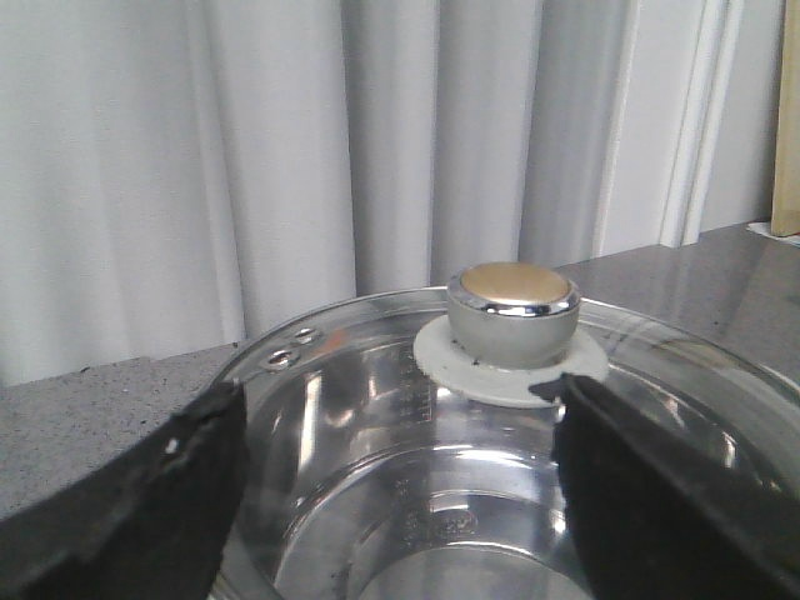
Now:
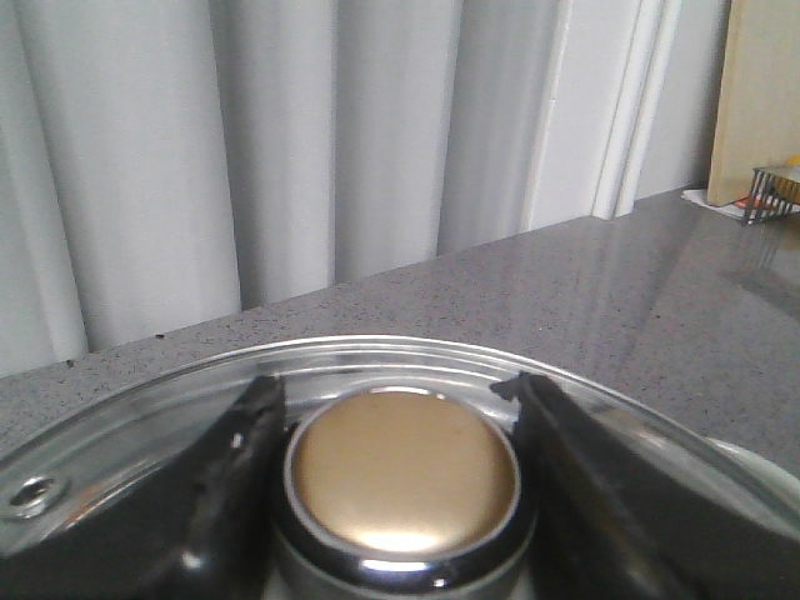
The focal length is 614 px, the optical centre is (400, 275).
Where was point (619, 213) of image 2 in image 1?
[685, 242]
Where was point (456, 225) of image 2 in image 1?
[535, 251]
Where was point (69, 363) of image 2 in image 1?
[235, 344]
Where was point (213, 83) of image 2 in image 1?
[348, 131]
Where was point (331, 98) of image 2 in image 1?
[435, 141]
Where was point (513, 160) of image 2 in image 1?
[585, 194]
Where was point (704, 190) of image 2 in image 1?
[768, 223]
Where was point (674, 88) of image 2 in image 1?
[735, 130]
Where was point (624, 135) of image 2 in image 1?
[688, 172]
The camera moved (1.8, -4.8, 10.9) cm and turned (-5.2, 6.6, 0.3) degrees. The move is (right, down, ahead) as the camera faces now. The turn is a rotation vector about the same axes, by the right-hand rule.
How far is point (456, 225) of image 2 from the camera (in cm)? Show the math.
Same point in image 1: (535, 251)
Lens distortion: small
Without the rotation = (535, 251) rotated by (5.2, -6.6, -0.3) degrees = (463, 195)
Disparity in y = 195 − 225 = -30 px
Pixels from centre = 195 − 275 = -80 px
Depth = (focal length × move down − pixels from centre × move ahead) / disparity = (614 × (-4.8) − (-80) × 10.9) / (-30) = (-2947.2 − (-872)) / (-30) = -2075.2 / (-30) = 69.2 cm
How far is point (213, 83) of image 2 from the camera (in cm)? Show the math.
Same point in image 1: (348, 131)
Lens distortion: small
Without the rotation = (348, 131) rotated by (5.2, -6.6, -0.3) degrees = (272, 68)
Disparity in x = 272 − 213 = 59 px
Pixels from centre = 272 − 400 = -128 px
Depth = (focal length × move right − pixels from centre × move ahead) / disparity = (614 × 1.8 − (-128) × 10.9) / 59 = (1105.2 − (-1395.2)) / 59 = 2500.4 / 59 = 42.4 cm
